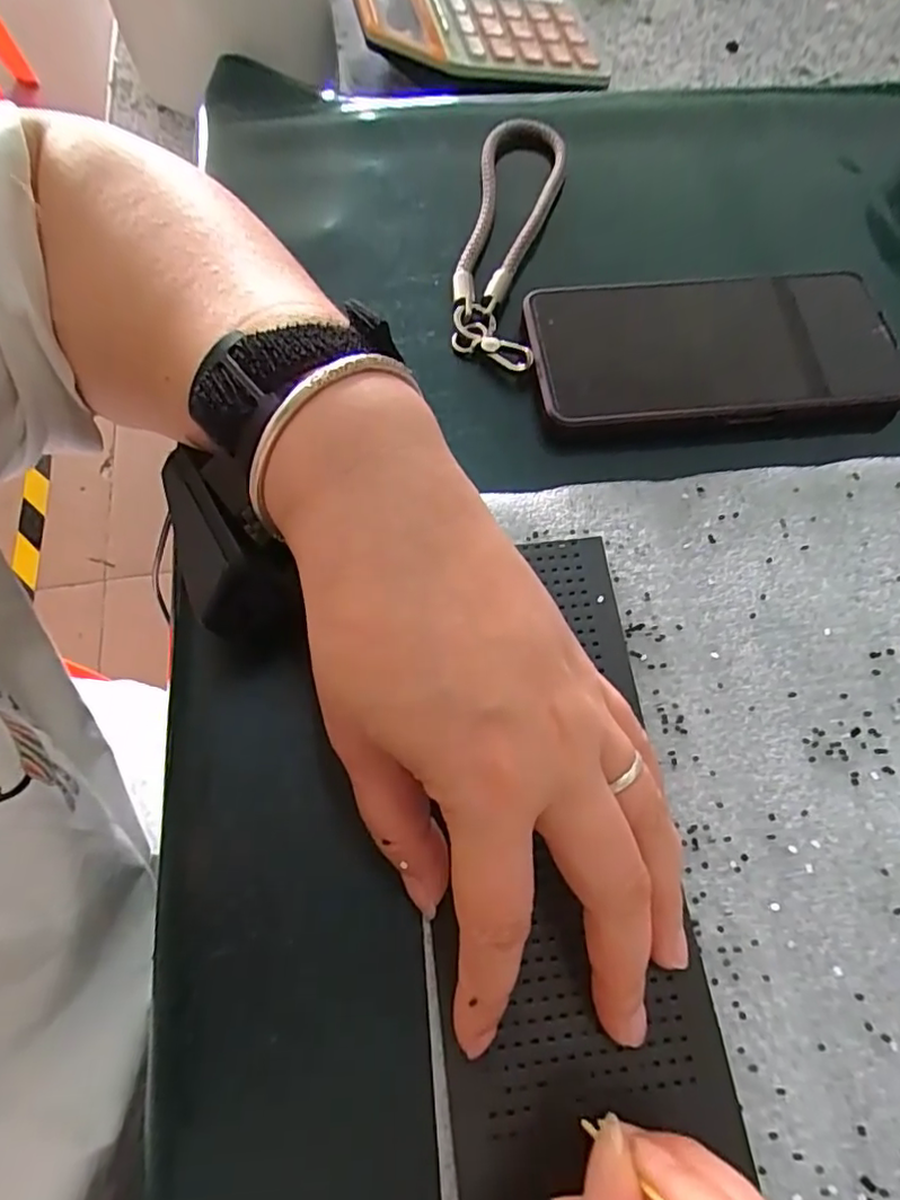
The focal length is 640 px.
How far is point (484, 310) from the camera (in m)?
0.315
